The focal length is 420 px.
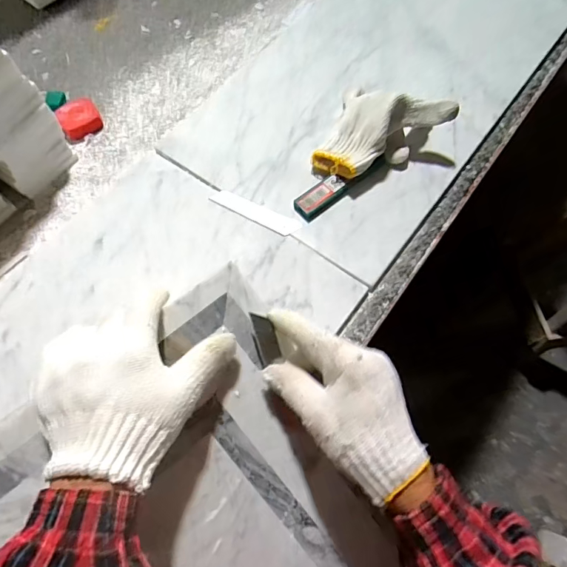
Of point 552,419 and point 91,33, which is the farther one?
point 552,419

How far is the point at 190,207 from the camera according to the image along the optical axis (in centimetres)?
46.4

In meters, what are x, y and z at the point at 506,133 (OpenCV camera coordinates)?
(0.270, -0.181, 0.514)

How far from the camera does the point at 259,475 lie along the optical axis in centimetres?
34.5

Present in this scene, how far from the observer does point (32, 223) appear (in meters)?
0.471

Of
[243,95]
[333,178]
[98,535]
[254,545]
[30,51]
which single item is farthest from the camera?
[30,51]

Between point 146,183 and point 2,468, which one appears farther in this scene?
point 146,183

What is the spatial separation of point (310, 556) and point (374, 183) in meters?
0.364

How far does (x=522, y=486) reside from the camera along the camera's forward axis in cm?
104.2

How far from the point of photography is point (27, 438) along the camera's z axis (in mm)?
298

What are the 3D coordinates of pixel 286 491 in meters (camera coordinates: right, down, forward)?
(0.003, 0.172, 0.350)

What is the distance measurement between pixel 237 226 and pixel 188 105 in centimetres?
20.0

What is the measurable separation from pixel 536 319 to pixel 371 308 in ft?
2.621

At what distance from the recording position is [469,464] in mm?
1141

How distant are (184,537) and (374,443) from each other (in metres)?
0.164

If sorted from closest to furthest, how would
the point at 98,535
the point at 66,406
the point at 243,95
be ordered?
the point at 98,535
the point at 66,406
the point at 243,95

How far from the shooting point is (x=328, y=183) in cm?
45.8

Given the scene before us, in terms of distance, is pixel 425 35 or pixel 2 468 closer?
pixel 2 468

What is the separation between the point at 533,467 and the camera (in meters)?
1.074

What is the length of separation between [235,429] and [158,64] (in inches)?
19.36

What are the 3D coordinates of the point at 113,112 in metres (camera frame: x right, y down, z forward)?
(-0.216, -0.217, 0.541)

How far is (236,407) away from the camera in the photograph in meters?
0.346

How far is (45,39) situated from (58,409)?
22.54 inches
